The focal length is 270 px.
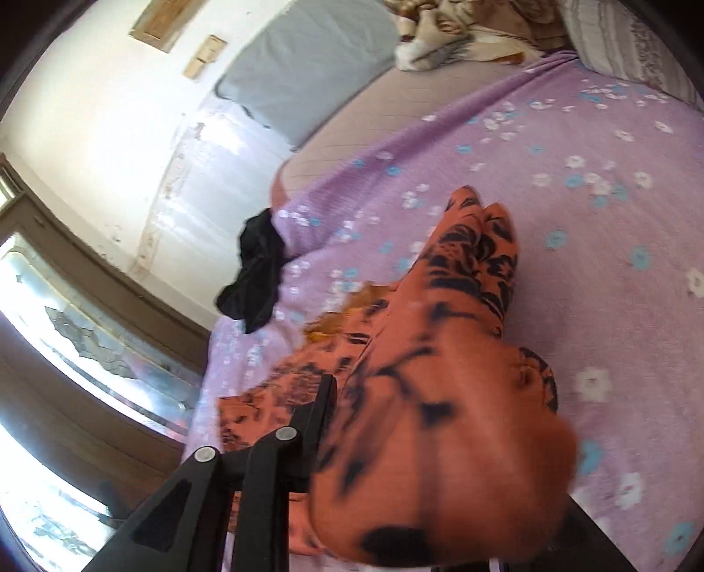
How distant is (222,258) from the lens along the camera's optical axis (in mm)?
1061

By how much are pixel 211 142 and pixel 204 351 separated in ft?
3.17

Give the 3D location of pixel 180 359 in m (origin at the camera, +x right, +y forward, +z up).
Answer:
(-0.840, 1.075, -0.234)

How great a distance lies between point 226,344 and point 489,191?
0.80m

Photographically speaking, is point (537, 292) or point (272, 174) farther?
point (272, 174)

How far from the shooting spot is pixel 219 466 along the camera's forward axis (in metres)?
0.07

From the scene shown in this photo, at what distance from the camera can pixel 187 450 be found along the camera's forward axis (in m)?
0.61

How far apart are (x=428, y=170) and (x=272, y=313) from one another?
0.45 meters

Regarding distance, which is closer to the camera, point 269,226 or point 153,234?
point 269,226

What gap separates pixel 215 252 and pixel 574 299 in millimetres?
1196

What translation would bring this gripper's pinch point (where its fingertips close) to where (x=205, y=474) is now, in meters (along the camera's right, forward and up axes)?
(-0.044, -0.071, -0.011)

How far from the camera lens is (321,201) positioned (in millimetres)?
559

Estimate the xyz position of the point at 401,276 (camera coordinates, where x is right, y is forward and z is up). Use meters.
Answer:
(0.056, 0.335, 0.042)

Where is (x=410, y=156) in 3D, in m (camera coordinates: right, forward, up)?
(0.105, 0.461, 0.300)

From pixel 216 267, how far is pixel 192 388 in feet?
1.88

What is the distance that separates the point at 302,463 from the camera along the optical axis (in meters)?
0.07

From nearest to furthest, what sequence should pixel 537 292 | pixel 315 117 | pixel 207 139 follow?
pixel 537 292 < pixel 315 117 < pixel 207 139

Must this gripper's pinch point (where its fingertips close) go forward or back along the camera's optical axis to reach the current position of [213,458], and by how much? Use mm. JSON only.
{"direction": "back", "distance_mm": 64}

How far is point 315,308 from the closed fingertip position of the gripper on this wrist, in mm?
347

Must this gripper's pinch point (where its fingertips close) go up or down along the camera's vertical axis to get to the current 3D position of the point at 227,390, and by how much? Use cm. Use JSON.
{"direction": "down", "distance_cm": 15.8}

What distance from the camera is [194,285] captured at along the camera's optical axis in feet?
3.84

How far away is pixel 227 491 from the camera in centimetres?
6.2

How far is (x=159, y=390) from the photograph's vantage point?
926 millimetres

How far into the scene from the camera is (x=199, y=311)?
1251 mm

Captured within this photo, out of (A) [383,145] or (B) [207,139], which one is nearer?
(A) [383,145]

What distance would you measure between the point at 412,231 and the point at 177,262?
1161mm

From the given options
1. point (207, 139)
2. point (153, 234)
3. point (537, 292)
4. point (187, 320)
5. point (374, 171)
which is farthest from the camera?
point (187, 320)
